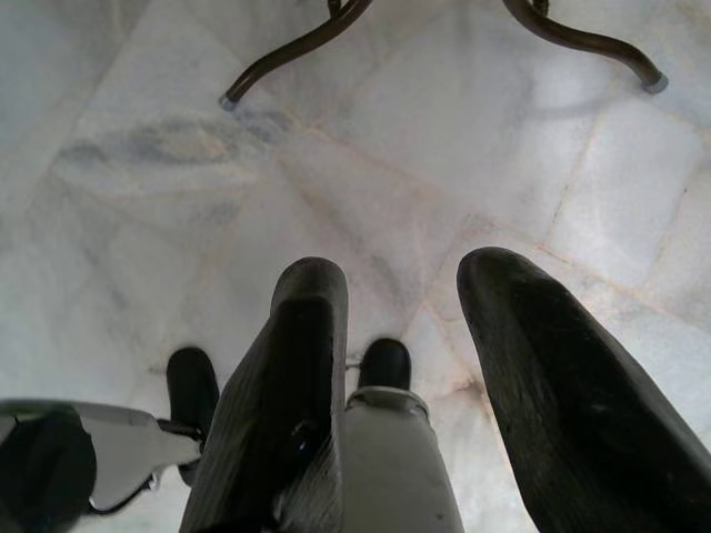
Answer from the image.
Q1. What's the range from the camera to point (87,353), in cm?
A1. Close to 68.5 centimeters.

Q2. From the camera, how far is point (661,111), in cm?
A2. Its depth is about 62.9 centimeters.

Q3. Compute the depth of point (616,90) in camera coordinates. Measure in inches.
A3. 25.1 inches.

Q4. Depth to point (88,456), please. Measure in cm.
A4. Looks like 34.2 centimeters.

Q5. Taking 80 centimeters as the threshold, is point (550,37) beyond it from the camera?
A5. No

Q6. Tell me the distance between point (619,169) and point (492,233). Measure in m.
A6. Looks like 0.199 meters.

